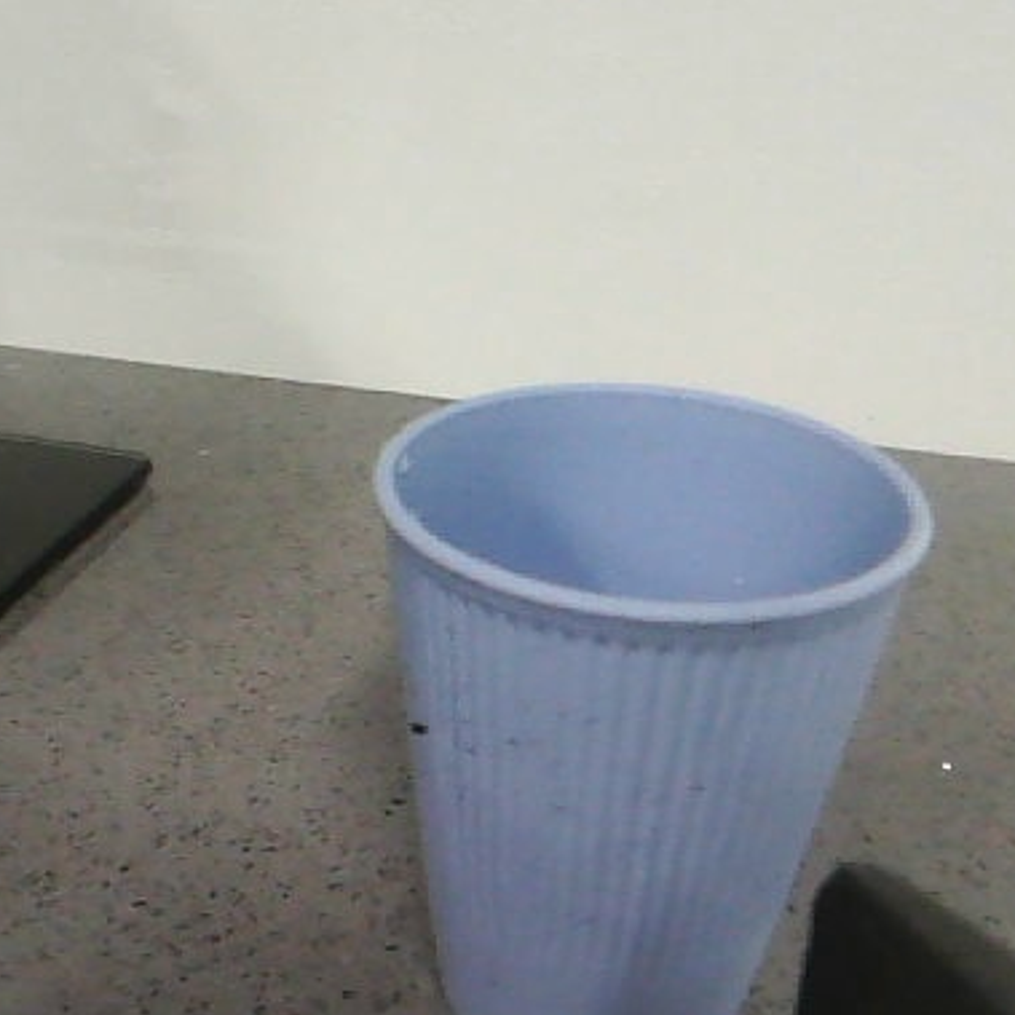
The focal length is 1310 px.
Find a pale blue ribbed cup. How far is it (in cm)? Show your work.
Pixel: (649, 579)
Opposite edges: (452, 1001), (698, 393)
Size in pixels = √((698 − 452)² + (1001 − 393)²) = 656 px
Physical size ≈ 12.1 cm
Depth = focal length × physical size ÷ size in pixels = 1310 × 12.1 ÷ 656 = 24.2 cm
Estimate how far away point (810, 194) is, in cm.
45.7
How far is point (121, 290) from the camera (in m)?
0.55
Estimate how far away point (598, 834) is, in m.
0.20
